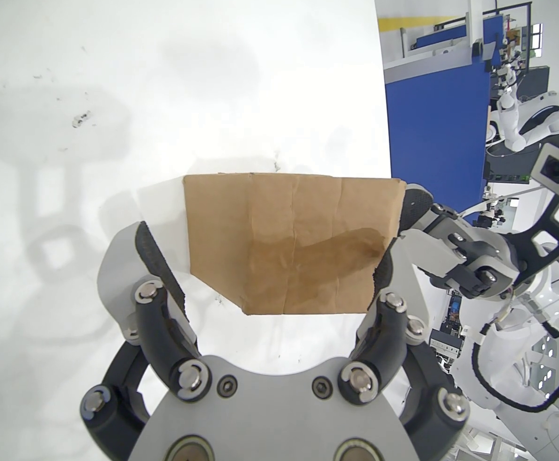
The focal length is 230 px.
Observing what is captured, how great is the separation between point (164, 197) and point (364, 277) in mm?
146

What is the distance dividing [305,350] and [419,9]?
3.472 m

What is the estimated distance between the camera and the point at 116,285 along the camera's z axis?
0.074m

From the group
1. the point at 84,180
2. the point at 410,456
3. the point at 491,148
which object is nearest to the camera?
the point at 410,456

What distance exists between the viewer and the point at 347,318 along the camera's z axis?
423mm

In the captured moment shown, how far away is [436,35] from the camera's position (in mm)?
2069

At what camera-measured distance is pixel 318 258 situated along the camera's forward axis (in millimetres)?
121

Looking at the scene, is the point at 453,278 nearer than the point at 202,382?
No

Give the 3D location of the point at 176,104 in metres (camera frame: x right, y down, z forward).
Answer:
(-0.074, -0.090, 0.155)

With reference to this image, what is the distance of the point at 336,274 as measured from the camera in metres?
0.126

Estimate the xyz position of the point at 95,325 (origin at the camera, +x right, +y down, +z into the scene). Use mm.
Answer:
(-123, 63, 140)

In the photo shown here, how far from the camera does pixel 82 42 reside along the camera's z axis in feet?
0.369

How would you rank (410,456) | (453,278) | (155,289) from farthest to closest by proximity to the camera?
(453,278) > (155,289) > (410,456)

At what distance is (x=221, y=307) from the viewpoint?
0.211 meters

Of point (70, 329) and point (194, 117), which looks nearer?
point (70, 329)

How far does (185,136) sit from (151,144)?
2.5 cm

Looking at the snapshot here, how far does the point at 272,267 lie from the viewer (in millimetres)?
119

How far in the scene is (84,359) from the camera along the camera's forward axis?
13.8 cm

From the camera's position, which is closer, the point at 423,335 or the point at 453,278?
the point at 423,335

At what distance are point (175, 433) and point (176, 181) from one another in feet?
0.499

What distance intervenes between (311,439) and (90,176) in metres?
0.165

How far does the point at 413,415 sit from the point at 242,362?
0.709 feet

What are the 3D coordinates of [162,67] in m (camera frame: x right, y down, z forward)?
(-0.080, -0.111, 0.145)
